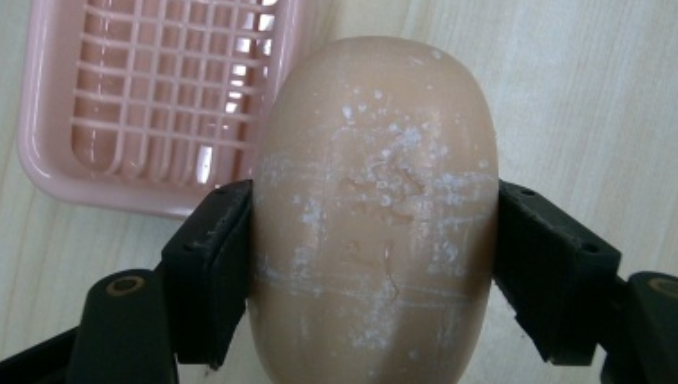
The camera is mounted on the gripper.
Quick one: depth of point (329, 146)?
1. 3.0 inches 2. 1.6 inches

1

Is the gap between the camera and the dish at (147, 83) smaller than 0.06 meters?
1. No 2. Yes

1

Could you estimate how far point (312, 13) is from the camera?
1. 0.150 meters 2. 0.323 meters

1

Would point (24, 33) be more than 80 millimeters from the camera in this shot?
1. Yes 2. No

1

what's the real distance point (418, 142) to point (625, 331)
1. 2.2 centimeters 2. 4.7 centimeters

2

